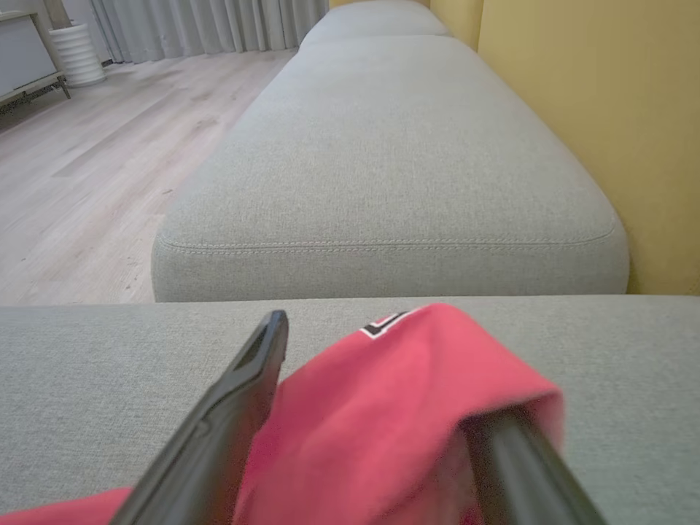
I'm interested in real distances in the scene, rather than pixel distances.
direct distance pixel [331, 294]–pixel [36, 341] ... 9.7 inches
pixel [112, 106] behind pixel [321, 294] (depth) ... 67.8 inches
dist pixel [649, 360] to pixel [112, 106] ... 103.4 inches
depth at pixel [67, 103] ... 89.9 inches
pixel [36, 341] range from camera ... 9.7 inches
